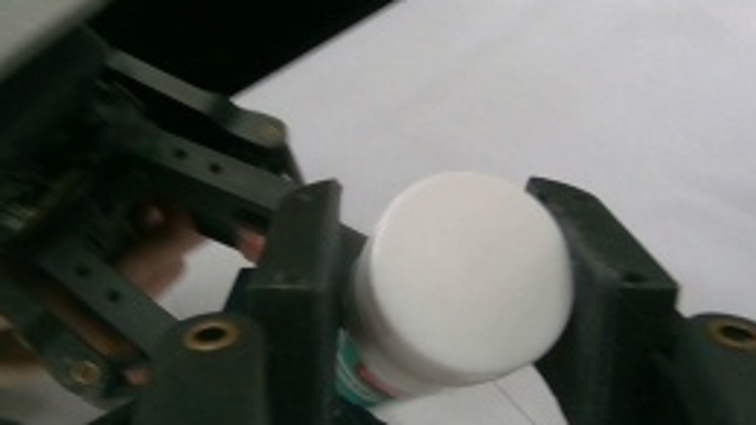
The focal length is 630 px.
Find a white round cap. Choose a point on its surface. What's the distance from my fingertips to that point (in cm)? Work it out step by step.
Where the fingertips would meet: pixel (426, 233), depth ~ 11.2 cm
White round cap: pixel (460, 277), depth ~ 8.3 cm
Ahead = object depth - fingertip depth = 8.3 - 11.2 = -2.9 cm
Right of the fingertips ~ 0.2 cm
Down from the fingertips ~ 0.4 cm
Straight-line distance = sqrt(ahead**2 + right**2 + down**2) = sqrt((-2.9)**2 + 0.2**2 + 0.4**2) = 2.9 cm
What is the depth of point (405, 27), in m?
0.49
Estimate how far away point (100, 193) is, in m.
0.17
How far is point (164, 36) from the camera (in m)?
0.93
